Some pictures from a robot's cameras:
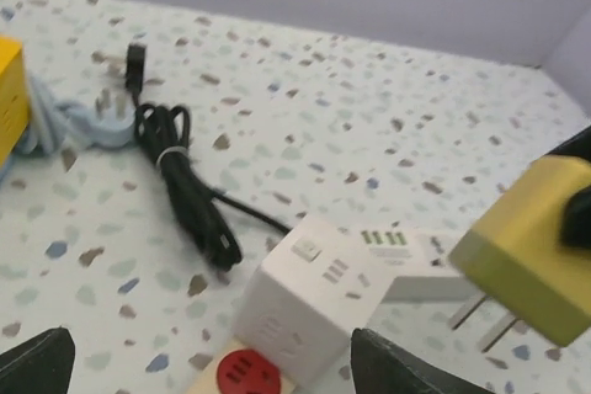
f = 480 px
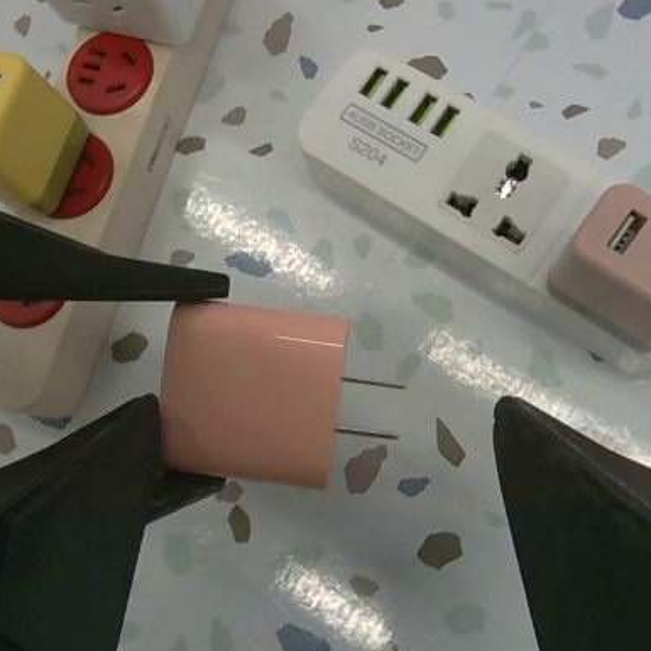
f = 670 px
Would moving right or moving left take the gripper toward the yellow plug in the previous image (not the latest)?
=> right
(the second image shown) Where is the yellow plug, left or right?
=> left
